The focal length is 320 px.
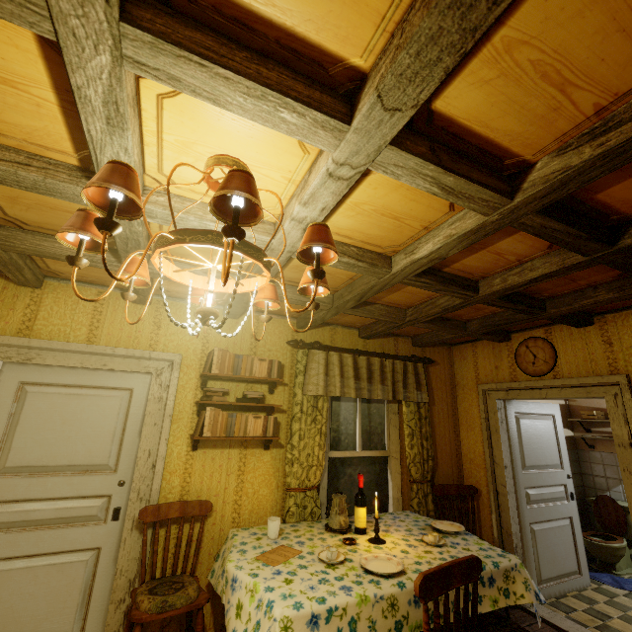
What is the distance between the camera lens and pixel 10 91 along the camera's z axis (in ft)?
3.70

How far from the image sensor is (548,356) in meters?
3.45

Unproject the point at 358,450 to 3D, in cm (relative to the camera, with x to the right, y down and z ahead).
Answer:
(49, 155, 364)

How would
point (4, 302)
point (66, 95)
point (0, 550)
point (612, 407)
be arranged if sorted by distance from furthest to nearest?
point (612, 407), point (4, 302), point (0, 550), point (66, 95)

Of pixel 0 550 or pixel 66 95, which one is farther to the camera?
pixel 0 550

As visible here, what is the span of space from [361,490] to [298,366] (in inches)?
51.6

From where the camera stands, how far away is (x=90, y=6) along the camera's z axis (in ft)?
2.53

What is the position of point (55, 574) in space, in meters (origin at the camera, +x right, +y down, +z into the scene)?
(-1.95, 1.94, 2.37)

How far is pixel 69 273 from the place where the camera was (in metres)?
2.69

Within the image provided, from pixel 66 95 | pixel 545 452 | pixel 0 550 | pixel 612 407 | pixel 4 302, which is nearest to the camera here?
pixel 66 95

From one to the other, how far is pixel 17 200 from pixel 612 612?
625 cm

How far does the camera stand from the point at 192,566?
2.56m

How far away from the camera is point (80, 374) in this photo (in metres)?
2.74

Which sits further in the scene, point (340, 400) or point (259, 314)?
point (340, 400)

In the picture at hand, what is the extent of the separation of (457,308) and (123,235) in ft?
8.45

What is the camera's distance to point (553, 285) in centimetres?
254

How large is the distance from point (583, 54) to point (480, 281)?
1709mm

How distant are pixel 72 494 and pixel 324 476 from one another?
2217 millimetres

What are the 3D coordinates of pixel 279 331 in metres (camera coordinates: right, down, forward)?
(-0.41, 0.17, 3.57)

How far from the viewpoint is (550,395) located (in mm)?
3369

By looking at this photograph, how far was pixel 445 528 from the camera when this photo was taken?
2.95 meters

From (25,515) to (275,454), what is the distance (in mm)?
1962
